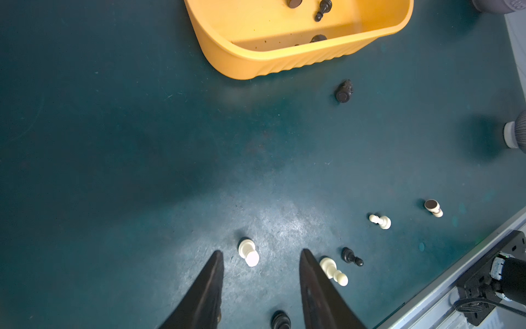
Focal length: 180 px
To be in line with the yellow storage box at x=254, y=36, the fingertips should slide 7 mm left.
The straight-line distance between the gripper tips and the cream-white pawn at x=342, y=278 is 143 mm.
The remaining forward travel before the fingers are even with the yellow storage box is 179 mm.
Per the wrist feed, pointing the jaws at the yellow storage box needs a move up.
